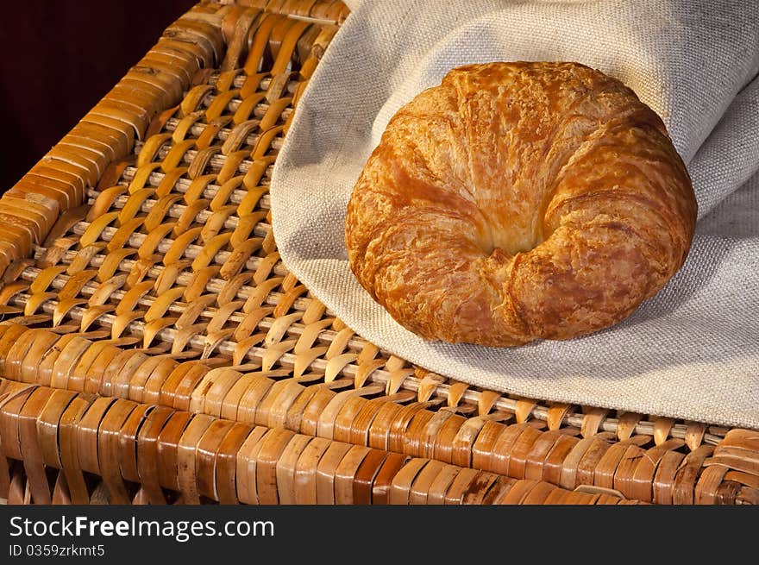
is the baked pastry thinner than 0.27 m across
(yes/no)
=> yes
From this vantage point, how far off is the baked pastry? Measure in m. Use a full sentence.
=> The camera sees the baked pastry at a depth of 0.587 m.
